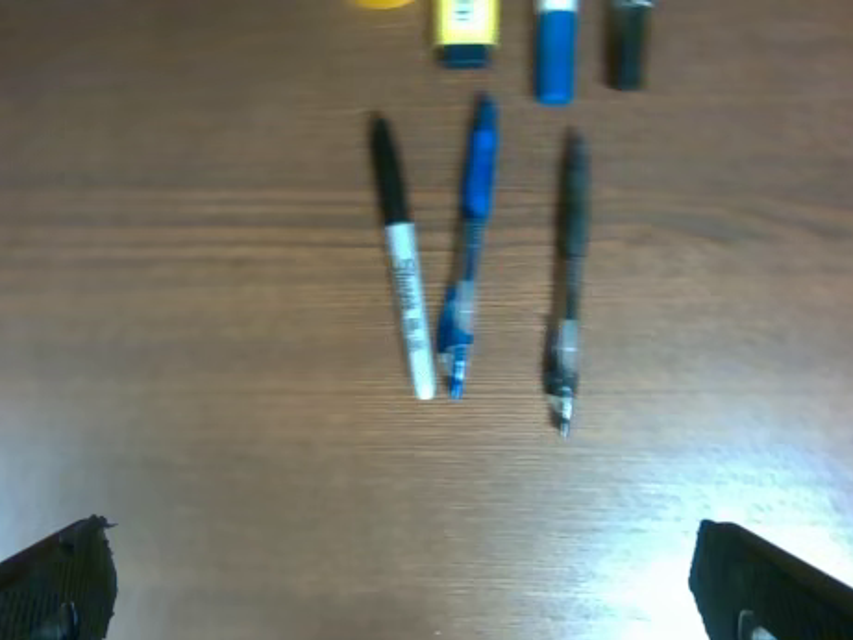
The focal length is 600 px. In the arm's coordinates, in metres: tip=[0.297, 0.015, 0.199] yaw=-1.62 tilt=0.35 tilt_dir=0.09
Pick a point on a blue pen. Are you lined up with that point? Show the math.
Blue pen: at (457, 320)
Going straight down, the gripper lands at: (432, 366)
Offset right in the picture ≈ 0.012 m
Offset up in the picture ≈ 0.023 m
Picture right, in the arm's axes = (cos(yaw), sin(yaw)) = (cos(-1.62), sin(-1.62)) = (-0.049, -0.999)
Picture up, in the arm's axes = (-sin(yaw), cos(yaw)) = (0.999, -0.049)
Move = offset right × picture right + offset up × picture up = 0.012 × (-0.049, -0.999) + 0.023 × (0.999, -0.049) = (0.022, -0.013) m
Goal = tip + move = (0.297, 0.015) + (0.022, -0.013) = (0.319, 0.002) m
Length of the move = √(0.022² + (-0.013)²) = 0.026 m
Lined up (within 0.02 m)? 0.026 ≥ 0.02, so no
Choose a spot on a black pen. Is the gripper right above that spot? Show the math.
Black pen: at (391, 193)
Going straight down, the gripper lands at: (432, 366)
Offset right in the picture ≈ -0.020 m
Offset up in the picture ≈ 0.084 m
Picture right, in the arm's axes = (cos(yaw), sin(yaw)) = (cos(-1.62), sin(-1.62)) = (-0.049, -0.999)
Picture up, in the arm's axes = (-sin(yaw), cos(yaw)) = (0.999, -0.049)
Move = offset right × picture right + offset up × picture up = -0.020 × (-0.049, -0.999) + 0.084 × (0.999, -0.049) = (0.085, 0.016) m
Goal = tip + move = (0.297, 0.015) + (0.085, 0.016) = (0.382, 0.031) m
Length of the move = √(0.085² + 0.016²) = 0.086 m
Lined up (within 0.02 m)? 0.086 ≥ 0.02, so no
